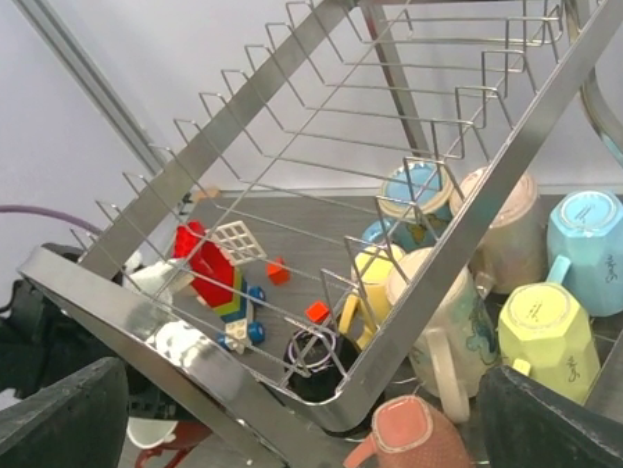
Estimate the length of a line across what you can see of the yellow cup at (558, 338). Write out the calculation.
Real span ≈ 9.6 cm
Opposite edges: (501, 310), (598, 358)
Span in the image = √((598 - 501)² + (358 - 310)²) = 108 px
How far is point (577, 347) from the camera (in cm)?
49.4
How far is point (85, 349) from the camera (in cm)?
50.2
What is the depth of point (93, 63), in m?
0.937
